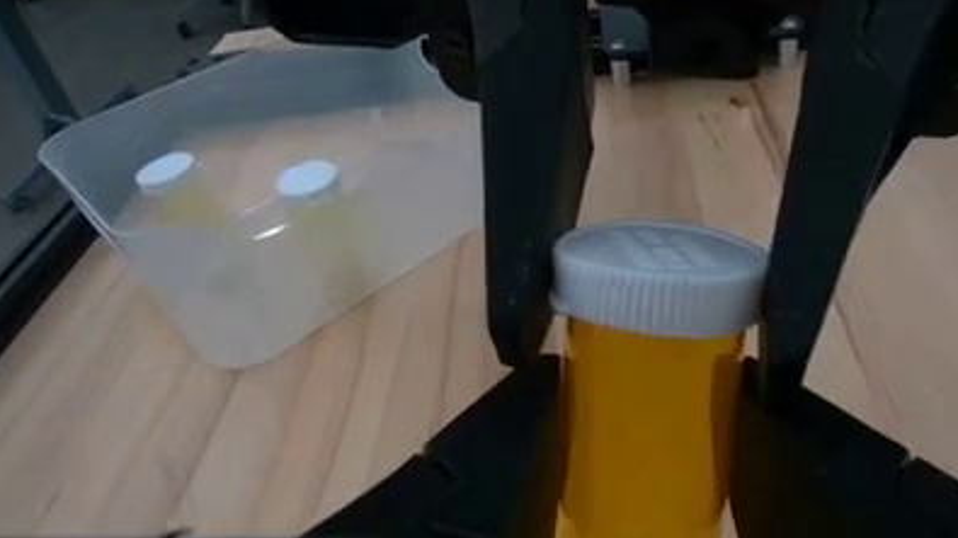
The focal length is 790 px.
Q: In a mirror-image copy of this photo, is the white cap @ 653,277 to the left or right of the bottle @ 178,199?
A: Left.
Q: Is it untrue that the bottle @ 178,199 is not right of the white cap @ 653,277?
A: No.
